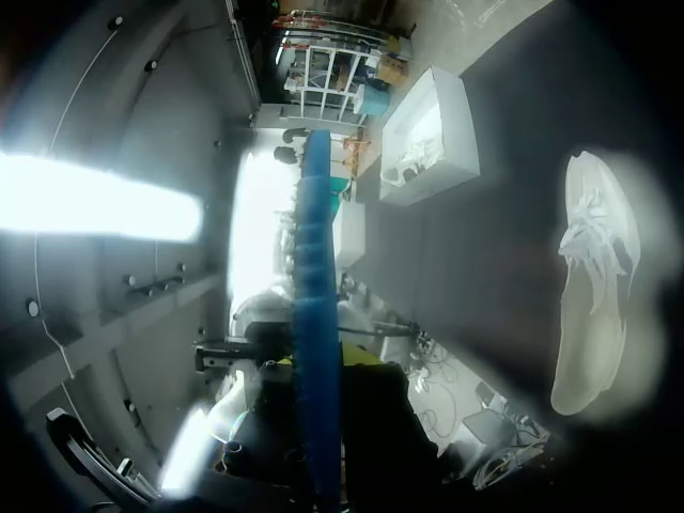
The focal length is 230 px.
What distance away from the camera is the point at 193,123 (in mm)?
2560

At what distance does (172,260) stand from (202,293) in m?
1.001

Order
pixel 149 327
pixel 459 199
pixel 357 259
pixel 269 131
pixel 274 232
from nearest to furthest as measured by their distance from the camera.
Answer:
pixel 459 199
pixel 357 259
pixel 274 232
pixel 149 327
pixel 269 131

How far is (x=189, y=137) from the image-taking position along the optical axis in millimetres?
2602

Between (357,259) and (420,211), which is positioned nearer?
(420,211)

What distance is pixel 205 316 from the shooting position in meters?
4.165

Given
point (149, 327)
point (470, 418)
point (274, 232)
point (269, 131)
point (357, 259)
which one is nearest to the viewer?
point (470, 418)

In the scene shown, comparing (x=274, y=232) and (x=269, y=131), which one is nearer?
(x=274, y=232)

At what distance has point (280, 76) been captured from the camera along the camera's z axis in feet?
12.349

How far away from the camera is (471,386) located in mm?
1076

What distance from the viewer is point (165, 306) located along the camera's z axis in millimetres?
2493

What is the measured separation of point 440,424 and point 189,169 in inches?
177.41

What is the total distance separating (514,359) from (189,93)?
400.0 centimetres

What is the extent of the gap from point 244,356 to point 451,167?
1.515 feet

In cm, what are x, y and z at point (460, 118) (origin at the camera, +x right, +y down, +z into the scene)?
(27.3, -30.6, 36.2)

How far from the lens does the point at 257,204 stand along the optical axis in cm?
434.4

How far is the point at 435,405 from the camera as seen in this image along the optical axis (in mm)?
1389

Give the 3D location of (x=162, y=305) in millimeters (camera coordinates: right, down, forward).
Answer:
(-2392, 640, 2443)

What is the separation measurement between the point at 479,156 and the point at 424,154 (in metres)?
0.142

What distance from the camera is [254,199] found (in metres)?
4.341

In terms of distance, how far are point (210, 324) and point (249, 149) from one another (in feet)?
12.892

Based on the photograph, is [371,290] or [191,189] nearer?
[371,290]

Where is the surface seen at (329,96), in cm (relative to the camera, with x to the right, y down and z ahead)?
(-9.6, -342.6, 386.5)
